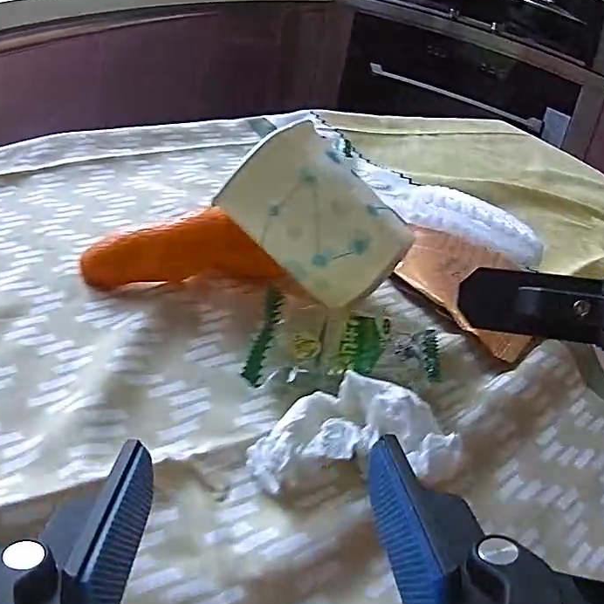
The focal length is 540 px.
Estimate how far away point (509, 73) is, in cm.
142.8
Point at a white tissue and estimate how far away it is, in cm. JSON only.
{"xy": [323, 429], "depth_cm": 19.0}
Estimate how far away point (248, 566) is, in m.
0.153
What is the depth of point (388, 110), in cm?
163.9
